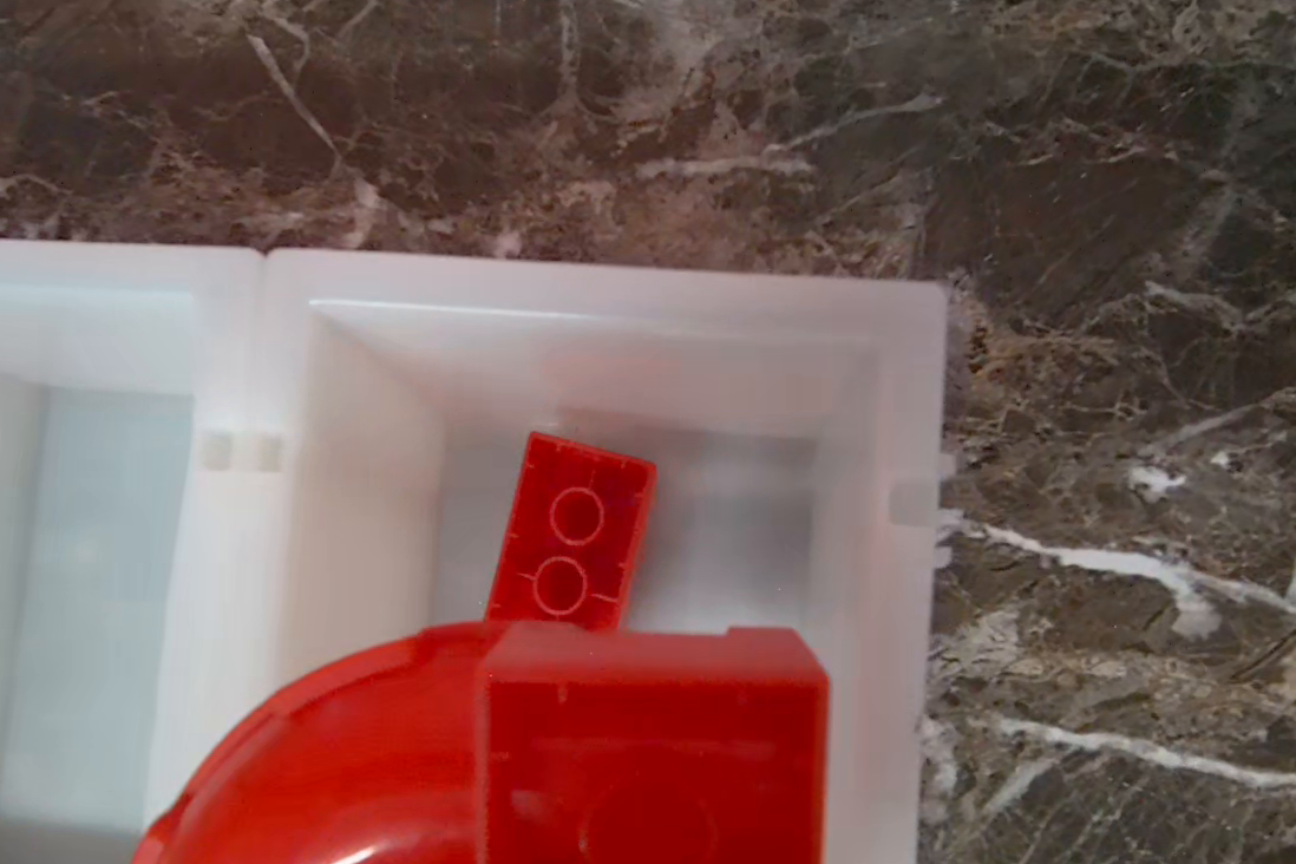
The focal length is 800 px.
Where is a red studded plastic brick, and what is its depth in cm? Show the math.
Location: (584, 493)
Edges: (508, 525), (637, 556)
Apparent size = sqrt((637 - 508)^2 + (556 - 525)^2) = 133 px
Real size ≈ 3.1 cm
Depth = focal length * real size / apparent size = 800 * 3.1 / 133 = 18.6 cm
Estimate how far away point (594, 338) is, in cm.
14.3
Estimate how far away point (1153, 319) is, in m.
0.204
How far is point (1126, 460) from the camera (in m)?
0.202
